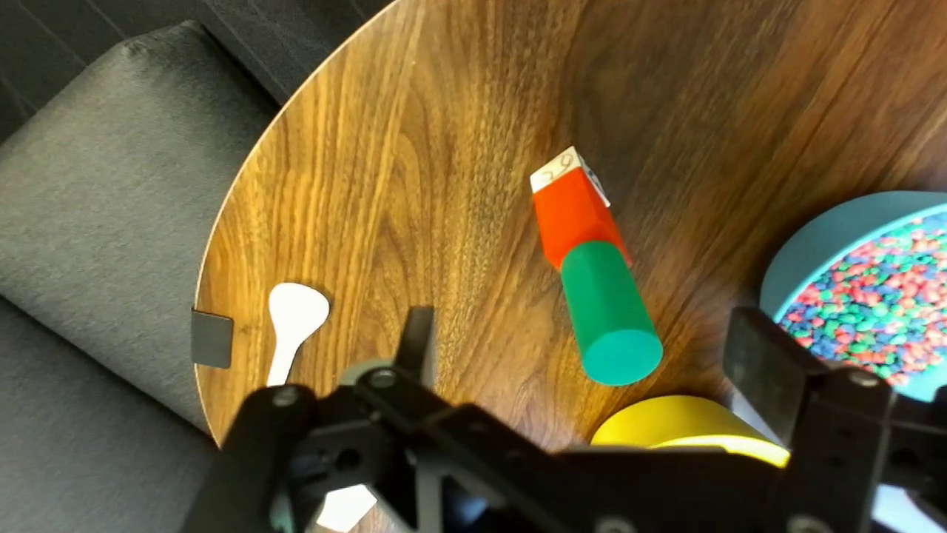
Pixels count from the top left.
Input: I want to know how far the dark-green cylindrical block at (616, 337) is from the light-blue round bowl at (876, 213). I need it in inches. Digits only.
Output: 7.7
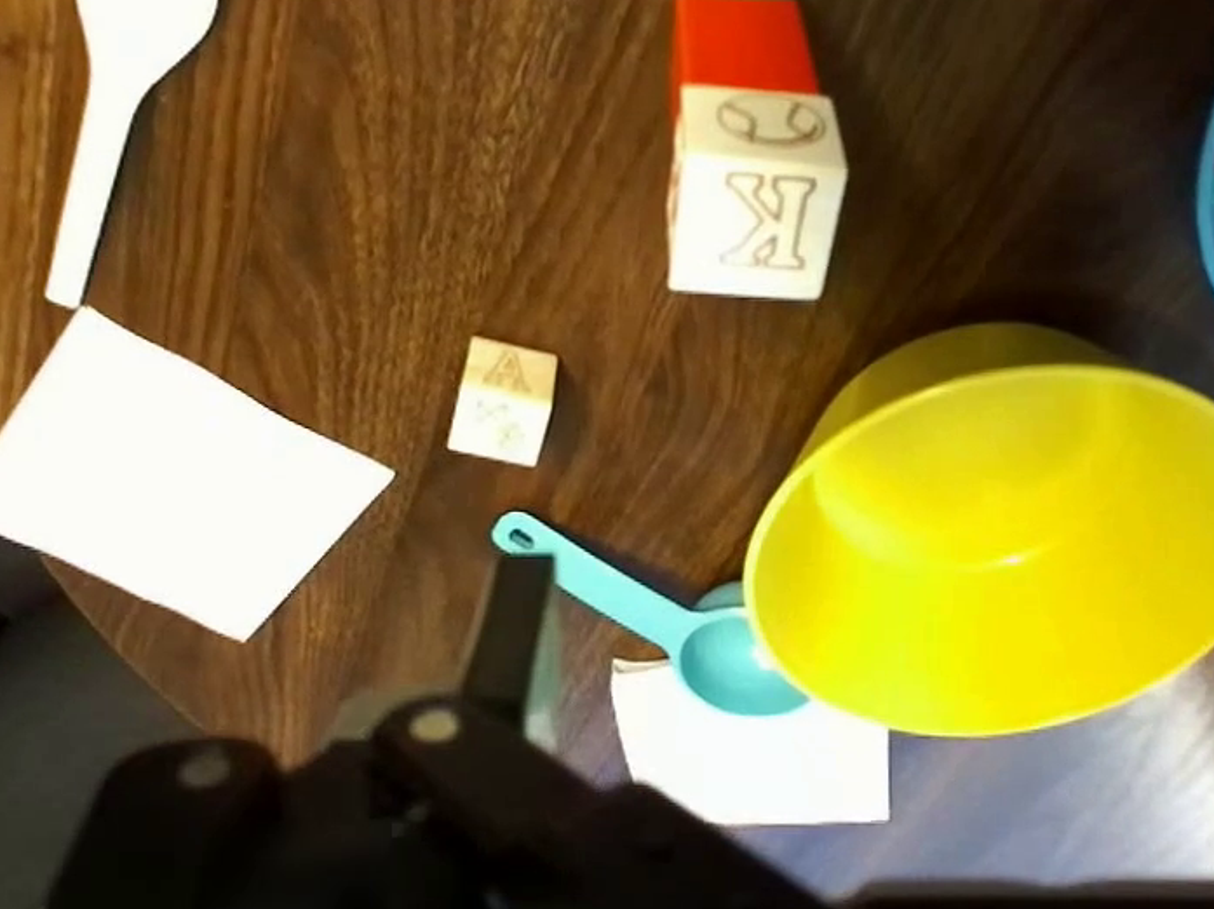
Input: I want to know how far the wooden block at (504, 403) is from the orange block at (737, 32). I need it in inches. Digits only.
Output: 7.5
